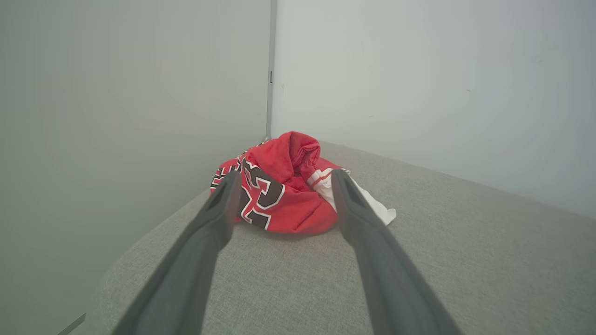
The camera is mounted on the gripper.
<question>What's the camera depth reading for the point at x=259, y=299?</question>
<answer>Depth: 0.21 meters.</answer>
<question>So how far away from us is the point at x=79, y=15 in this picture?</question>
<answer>Estimated at 0.30 meters.</answer>
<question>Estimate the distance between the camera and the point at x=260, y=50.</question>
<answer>About 0.66 meters.</answer>
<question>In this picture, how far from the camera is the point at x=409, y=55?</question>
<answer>The point at x=409, y=55 sits about 0.57 meters away.</answer>
